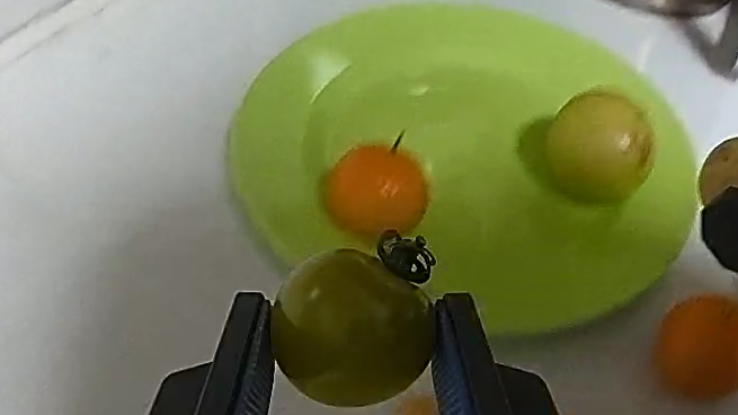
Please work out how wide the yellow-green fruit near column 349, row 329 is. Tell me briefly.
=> The physical width of the yellow-green fruit near column 349, row 329 comes out to 0.027 metres.
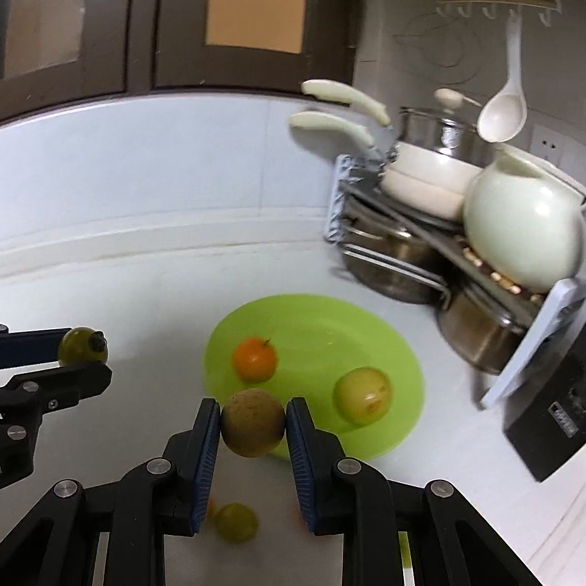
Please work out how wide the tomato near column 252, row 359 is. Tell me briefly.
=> The physical width of the tomato near column 252, row 359 comes out to 0.039 metres.
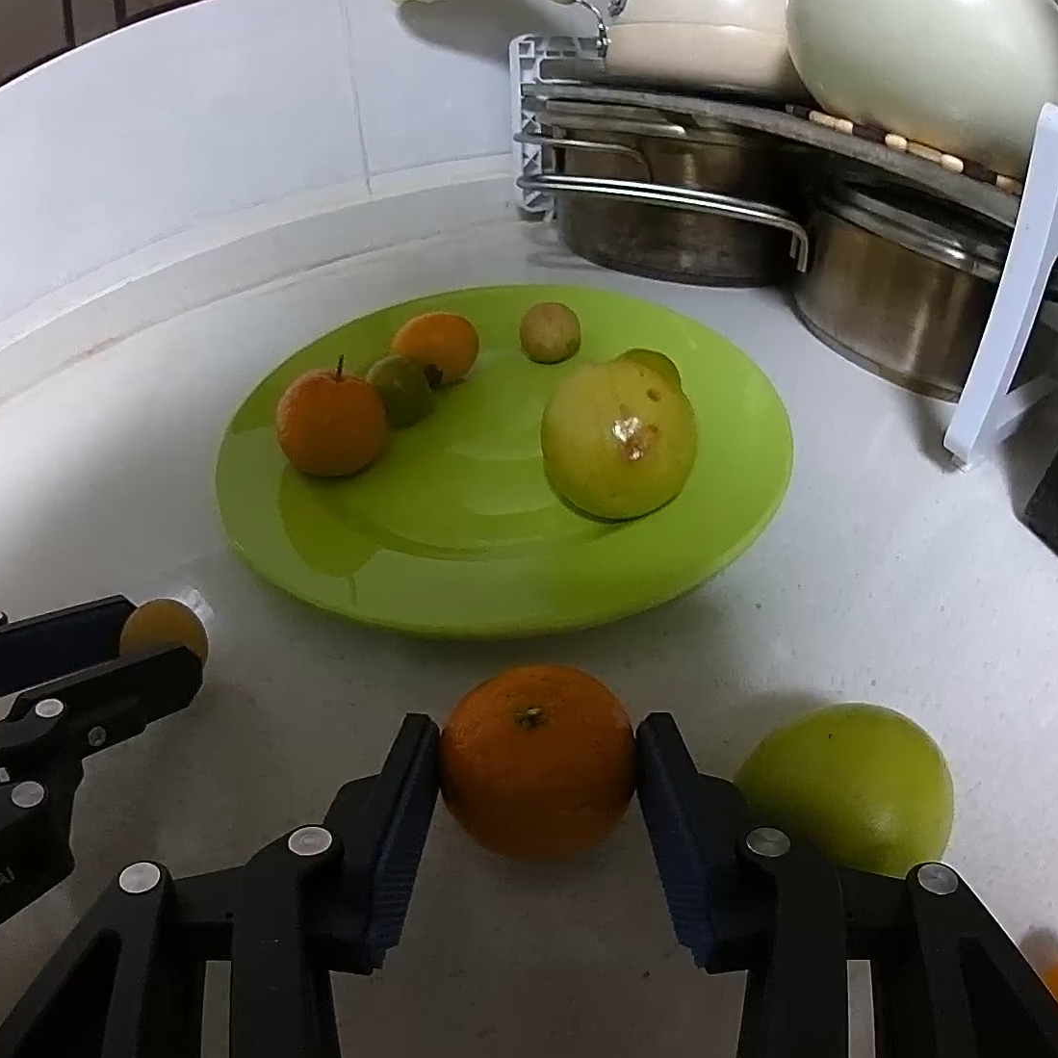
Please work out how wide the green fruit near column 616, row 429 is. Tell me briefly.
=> The physical width of the green fruit near column 616, row 429 comes out to 0.046 metres.
